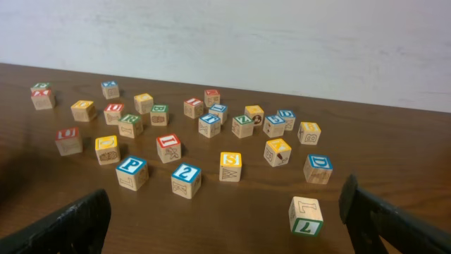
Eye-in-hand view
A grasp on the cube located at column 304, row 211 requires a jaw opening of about 1.4 inches.
